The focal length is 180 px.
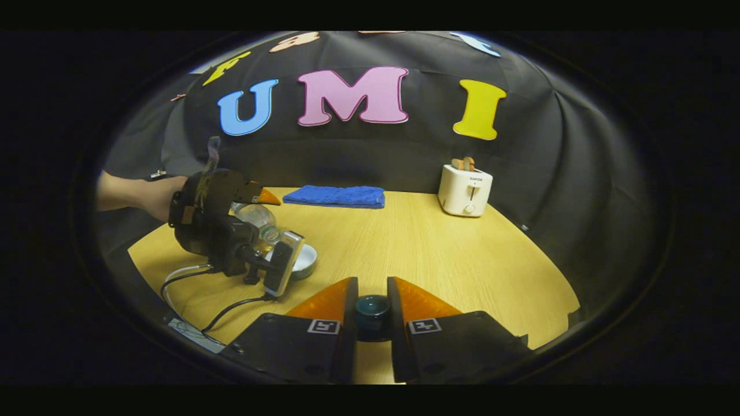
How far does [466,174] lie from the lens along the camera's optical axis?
39.2 cm

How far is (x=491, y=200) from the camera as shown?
1.958 ft

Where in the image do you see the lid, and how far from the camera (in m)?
(372, 306), 0.102 m

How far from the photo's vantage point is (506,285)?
214 millimetres

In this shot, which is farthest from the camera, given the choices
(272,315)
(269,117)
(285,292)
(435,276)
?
(269,117)

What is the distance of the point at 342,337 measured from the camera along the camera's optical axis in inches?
2.43

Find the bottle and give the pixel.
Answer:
(257, 219)

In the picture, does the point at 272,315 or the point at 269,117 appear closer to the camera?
the point at 272,315

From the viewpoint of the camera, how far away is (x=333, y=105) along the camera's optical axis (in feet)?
1.407

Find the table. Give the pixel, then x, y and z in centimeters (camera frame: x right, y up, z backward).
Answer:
(433, 253), at (12.4, -7.1, -32.1)

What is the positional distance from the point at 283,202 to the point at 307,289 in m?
0.437

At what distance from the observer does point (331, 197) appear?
55.8cm

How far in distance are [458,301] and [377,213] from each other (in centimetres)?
34.4

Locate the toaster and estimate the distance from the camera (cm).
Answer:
[465,189], 41.4 cm

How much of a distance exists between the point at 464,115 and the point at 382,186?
44.3 centimetres

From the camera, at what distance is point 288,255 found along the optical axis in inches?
6.98

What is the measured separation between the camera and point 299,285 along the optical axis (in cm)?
24.0

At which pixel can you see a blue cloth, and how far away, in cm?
(335,196), 56.1 cm

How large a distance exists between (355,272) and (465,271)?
0.194 metres

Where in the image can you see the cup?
(306, 263)

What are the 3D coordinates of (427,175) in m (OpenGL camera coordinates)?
(0.207, 0.189, -0.591)

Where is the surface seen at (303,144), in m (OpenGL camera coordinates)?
(-0.248, 0.326, -0.554)
